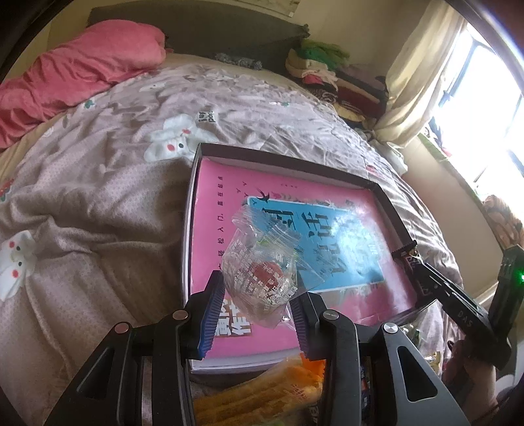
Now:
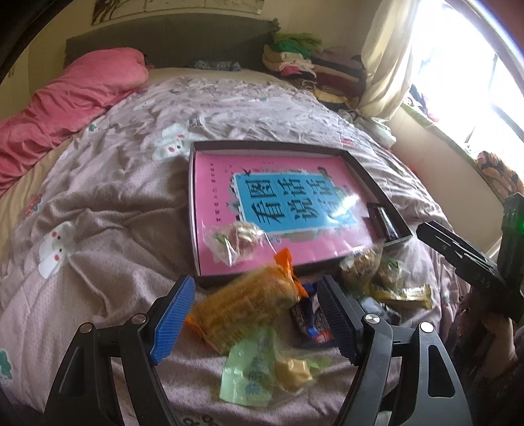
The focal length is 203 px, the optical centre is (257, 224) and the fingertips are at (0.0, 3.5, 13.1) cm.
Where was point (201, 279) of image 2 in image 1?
[194, 371]
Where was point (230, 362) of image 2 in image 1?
out of view
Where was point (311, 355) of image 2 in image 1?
out of view
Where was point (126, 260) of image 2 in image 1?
[90, 307]
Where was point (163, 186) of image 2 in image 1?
[150, 203]
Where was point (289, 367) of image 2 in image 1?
out of view
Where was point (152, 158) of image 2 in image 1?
[144, 156]
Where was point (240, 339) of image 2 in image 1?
out of view
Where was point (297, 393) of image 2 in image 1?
out of view
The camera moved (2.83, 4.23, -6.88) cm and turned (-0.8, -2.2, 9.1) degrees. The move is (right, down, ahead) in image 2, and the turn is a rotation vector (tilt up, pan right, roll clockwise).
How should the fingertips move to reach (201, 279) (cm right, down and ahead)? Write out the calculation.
In image 1: (194, 371)
Lens distortion: too large to triangulate
Estimated depth ~ 16.2 cm
Right of the camera ~ -4.8 cm
Down from the camera ~ 4.6 cm
From the fingertips = (right, down, depth) - fingertips = (-4.8, 4.6, 16.2) - (0.0, 3.5, 13.1) = (-4.8, 1.1, 3.1) cm
Would closing now pinch that exact spot? no
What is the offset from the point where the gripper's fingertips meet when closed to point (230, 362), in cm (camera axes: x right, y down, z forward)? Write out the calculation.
In image 1: out of view, so can't triangulate
Estimated depth ~ 13.6 cm
Right of the camera ~ -2.3 cm
Down from the camera ~ 11.2 cm
From the fingertips = (right, down, depth) - fingertips = (-2.3, 11.2, 13.6) - (0.0, 3.5, 13.1) = (-2.3, 7.7, 0.5) cm
Would closing now pinch that exact spot? no
